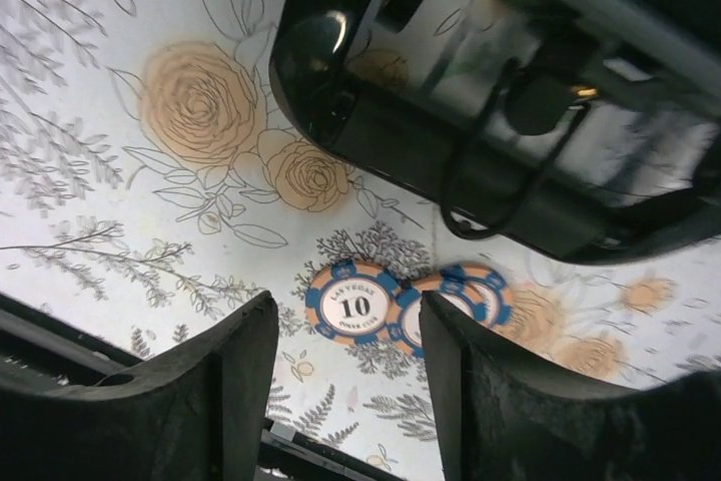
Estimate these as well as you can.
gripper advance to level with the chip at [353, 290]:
1.4 centimetres
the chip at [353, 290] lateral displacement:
0.2 centimetres to the right
